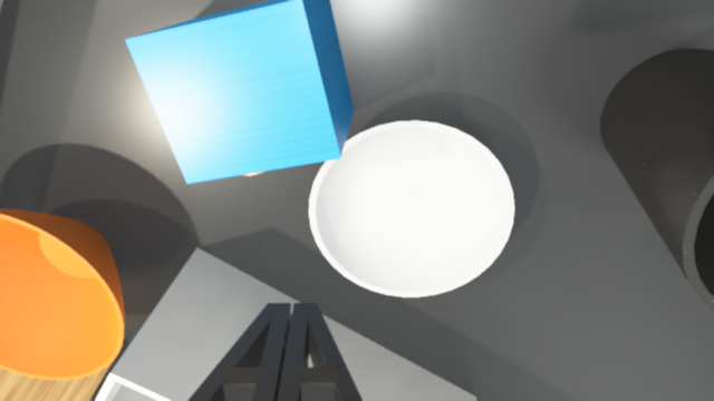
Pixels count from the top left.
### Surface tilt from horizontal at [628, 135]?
Approx. 83 deg.

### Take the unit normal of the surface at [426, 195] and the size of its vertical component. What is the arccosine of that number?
Approx. 0 deg.

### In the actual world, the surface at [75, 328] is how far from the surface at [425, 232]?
Approx. 21.1 cm.

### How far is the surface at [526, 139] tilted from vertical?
Approx. 90 deg.

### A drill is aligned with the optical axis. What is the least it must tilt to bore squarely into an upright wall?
Approx. 61 deg.

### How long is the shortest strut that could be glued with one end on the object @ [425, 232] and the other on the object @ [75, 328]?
Approx. 10.0 cm.

